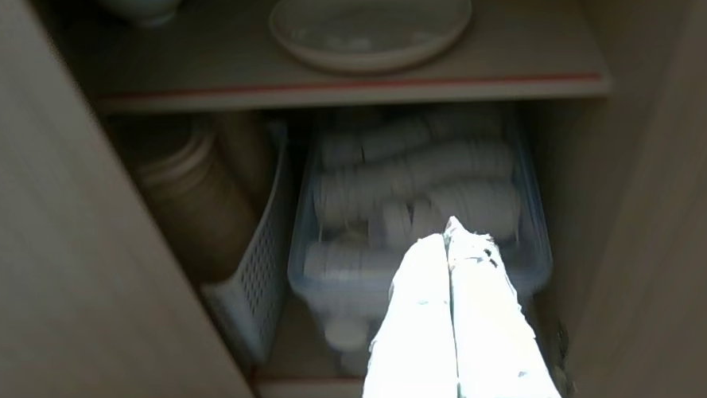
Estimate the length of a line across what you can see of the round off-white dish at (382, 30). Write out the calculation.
Actual size ≈ 18.6 cm
Edge pixels: (270, 30), (464, 30)
Size in pixels = 464 − 270 = 194 px
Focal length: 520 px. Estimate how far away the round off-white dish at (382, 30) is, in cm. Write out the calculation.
Depth = focal length × actual size ÷ size in pixels = 520 × 18.6 ÷ 194 = 49.9 cm
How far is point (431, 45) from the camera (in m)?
0.470
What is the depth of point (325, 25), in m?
0.538
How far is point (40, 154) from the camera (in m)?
0.374
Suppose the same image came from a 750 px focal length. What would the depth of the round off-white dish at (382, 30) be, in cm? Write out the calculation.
Depth = focal length × actual size ÷ size in pixels = 750 × 18.6 ÷ 194 = 71.9 cm
